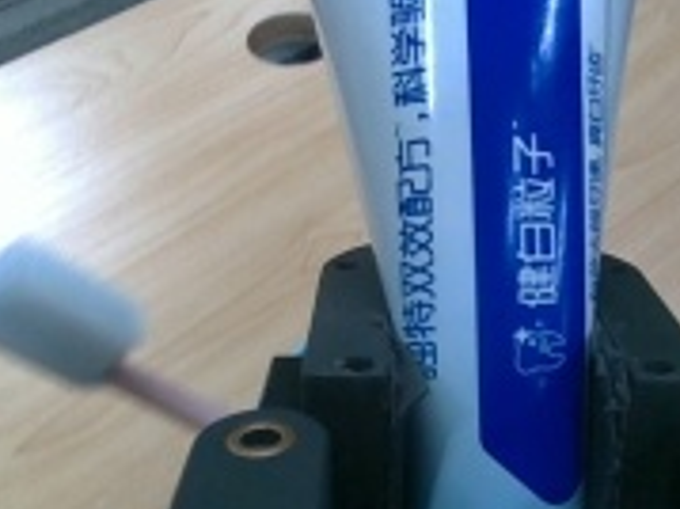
Q: In this picture, how far from the camera is point (222,191)?
A: 14.7 in
Q: In this image, which is closer: point (381,184) or point (252,301)?
A: point (381,184)
Q: What is the depth value of point (275,172)?
A: 15.0 in
Q: From where this photo was taken, how far away is point (256,85)?
A: 16.7 in
